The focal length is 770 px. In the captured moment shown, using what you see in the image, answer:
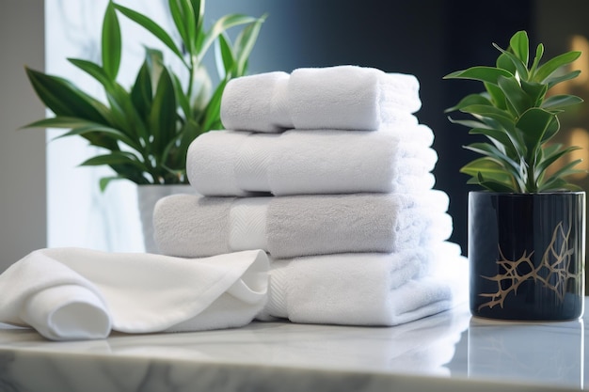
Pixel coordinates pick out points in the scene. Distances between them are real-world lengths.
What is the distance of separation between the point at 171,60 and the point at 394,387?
157 centimetres

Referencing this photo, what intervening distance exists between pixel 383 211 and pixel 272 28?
1.01m

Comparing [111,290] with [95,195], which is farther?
[95,195]

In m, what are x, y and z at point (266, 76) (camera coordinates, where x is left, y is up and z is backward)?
(0.04, 0.15, -0.98)

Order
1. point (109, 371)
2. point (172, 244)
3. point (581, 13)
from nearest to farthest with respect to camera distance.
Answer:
point (109, 371) < point (172, 244) < point (581, 13)

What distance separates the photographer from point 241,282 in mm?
838

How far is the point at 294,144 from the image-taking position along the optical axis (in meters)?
0.93

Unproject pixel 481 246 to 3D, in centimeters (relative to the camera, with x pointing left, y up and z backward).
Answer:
(-23, -6, -94)

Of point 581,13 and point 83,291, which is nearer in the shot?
point 83,291

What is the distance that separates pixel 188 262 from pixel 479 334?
33 cm

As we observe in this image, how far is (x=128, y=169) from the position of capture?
5.24 feet

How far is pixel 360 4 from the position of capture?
5.24 ft

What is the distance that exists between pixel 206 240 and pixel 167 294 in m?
0.17

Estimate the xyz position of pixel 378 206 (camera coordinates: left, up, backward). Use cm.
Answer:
(-10, -1, -88)

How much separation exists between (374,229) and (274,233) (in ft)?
0.41

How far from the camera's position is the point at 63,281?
748 mm

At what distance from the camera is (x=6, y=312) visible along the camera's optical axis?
775 mm

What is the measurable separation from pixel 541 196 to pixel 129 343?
1.64 ft

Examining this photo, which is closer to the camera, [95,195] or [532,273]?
[532,273]

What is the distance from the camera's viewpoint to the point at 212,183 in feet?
3.22

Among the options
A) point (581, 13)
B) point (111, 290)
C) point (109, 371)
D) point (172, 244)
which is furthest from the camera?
point (581, 13)

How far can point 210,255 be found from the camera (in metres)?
1.00

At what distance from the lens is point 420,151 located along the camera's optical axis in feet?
3.30
